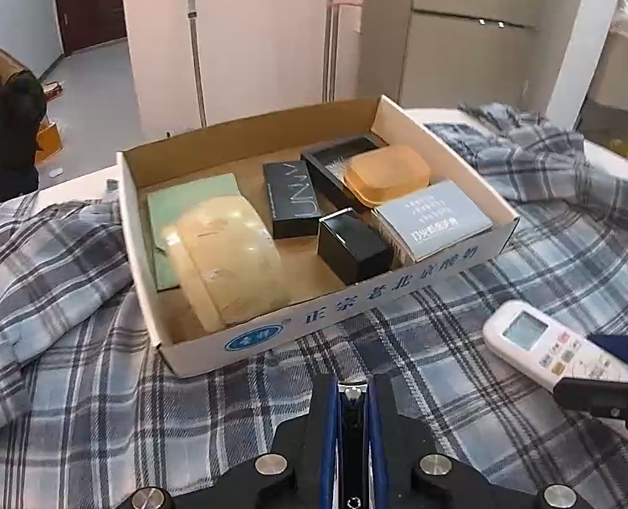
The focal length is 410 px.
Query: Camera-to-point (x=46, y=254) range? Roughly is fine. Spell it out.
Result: twenty-four centimetres
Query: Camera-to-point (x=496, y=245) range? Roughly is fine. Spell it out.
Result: twenty-six centimetres
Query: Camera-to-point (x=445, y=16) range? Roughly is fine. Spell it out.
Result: one hundred seven centimetres
